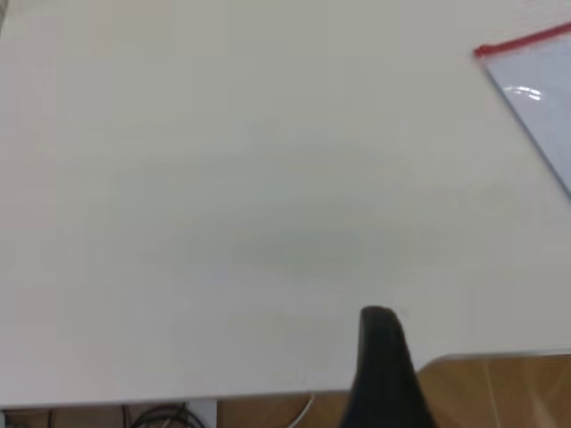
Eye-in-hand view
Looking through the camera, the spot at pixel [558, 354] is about 0.460 m away.
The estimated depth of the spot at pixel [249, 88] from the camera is 0.579 m.
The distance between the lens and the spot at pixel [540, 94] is 0.568 m.
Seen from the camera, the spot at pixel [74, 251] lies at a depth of 0.500 m.
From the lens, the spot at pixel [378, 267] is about 0.492 m away.
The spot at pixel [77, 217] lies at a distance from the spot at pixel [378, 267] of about 0.284 m.
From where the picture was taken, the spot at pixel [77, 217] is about 0.515 m away.
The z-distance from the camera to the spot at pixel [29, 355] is 0.460 m.
